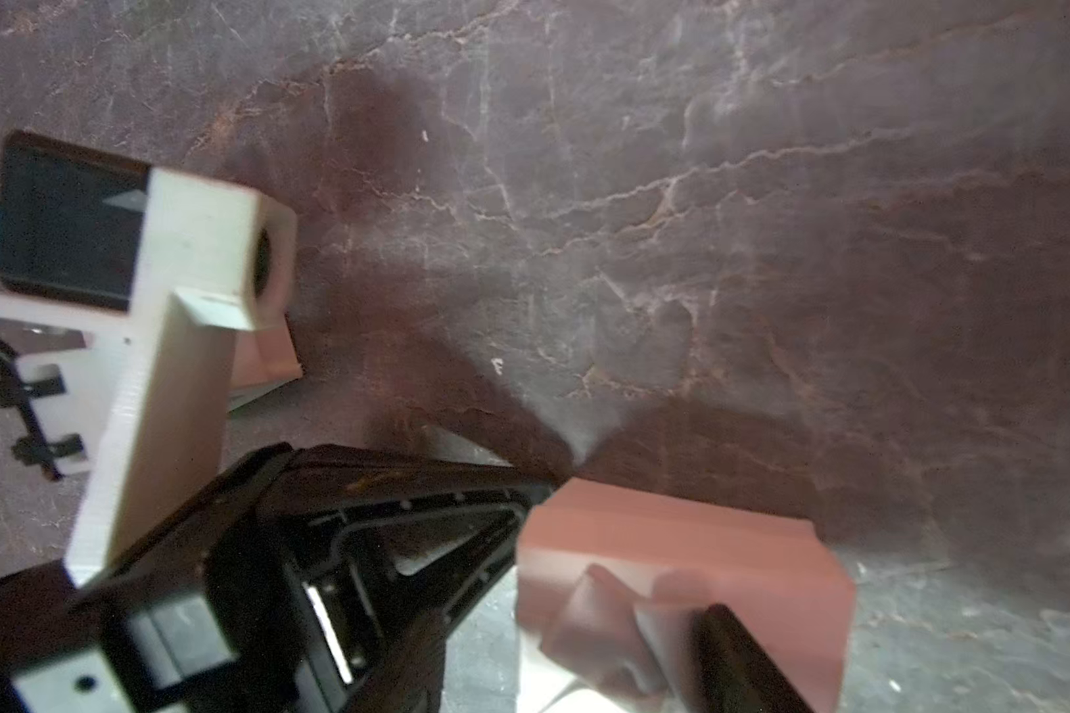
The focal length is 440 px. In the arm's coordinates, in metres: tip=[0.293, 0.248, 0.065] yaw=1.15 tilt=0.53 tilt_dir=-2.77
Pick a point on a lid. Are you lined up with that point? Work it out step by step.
Lid: at (270, 355)
Going straight down, the gripper lands at: (568, 637)
Error right in the image ≈ -0.144 m
Error up in the image ≈ 0.053 m
Image right, in the arm's axes = (cos(yaw), sin(yaw)) = (cos(1.15), sin(1.15)) = (0.408, 0.913)
Image up, in the arm's axes = (-sin(yaw), cos(yaw)) = (-0.913, 0.408)
Move = error right × image right + error up × image up = -0.144 × (0.408, 0.913) + 0.053 × (-0.913, 0.408) = (-0.107, -0.110) m
New position = tip + move = (0.293, 0.248) + (-0.107, -0.110) = (0.186, 0.138) m
Length of the move = √((-0.107)² + (-0.110)²) = 0.153 m
Lined up (within 0.02 m)? 0.153 ≥ 0.02, so no
